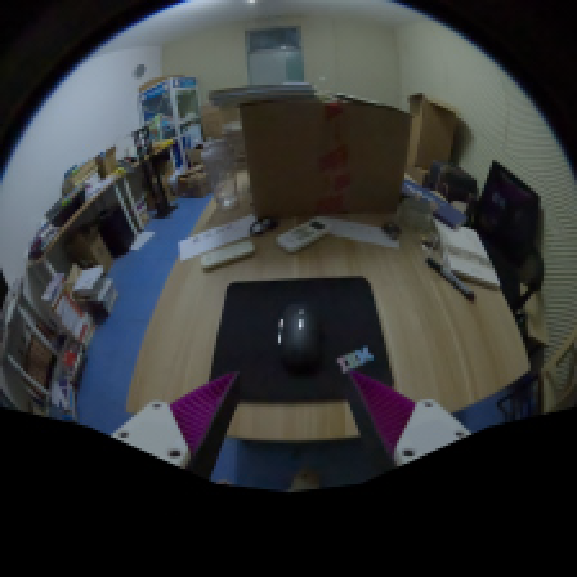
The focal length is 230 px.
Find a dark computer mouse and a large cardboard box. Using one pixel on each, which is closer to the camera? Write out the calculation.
Dark computer mouse: at (300, 328), depth ≈ 29.7 cm
Large cardboard box: at (310, 155), depth ≈ 44.5 cm
Depths: 29.7 < 44.5
Closer to the camera: dark computer mouse
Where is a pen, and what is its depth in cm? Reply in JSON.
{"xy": [431, 264], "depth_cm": 42.1}
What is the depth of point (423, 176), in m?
1.600
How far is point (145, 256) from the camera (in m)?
1.745
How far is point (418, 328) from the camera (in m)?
0.332
